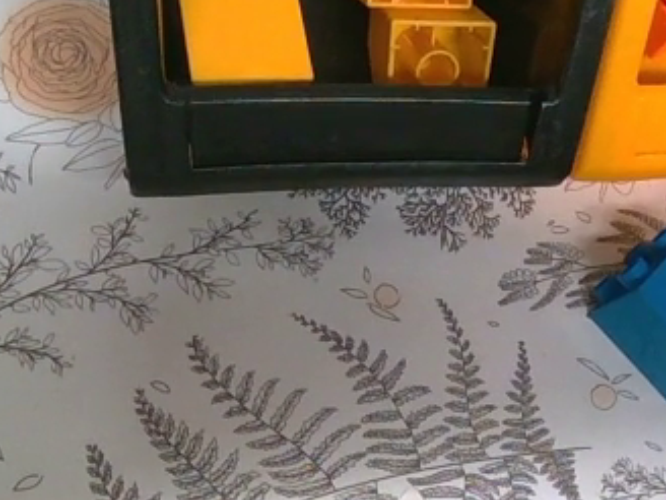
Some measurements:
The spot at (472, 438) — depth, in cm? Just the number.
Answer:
22
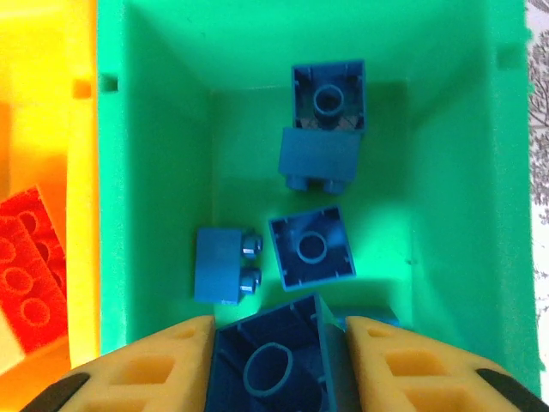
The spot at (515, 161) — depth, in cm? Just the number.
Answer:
9
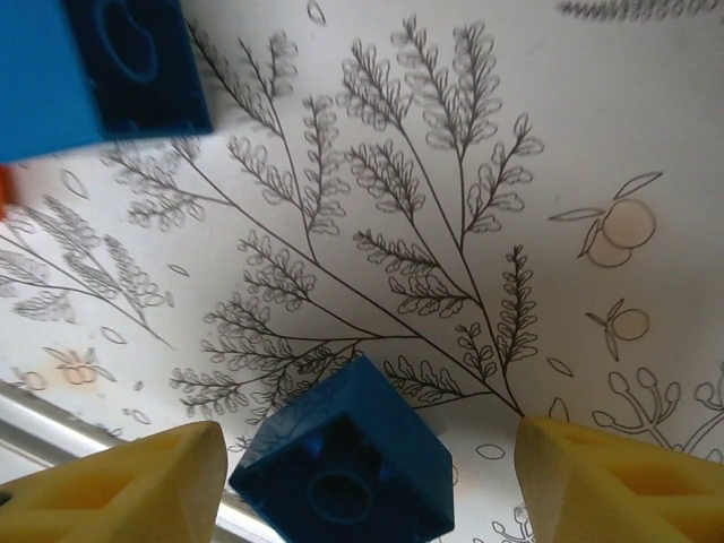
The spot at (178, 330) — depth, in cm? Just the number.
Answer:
10
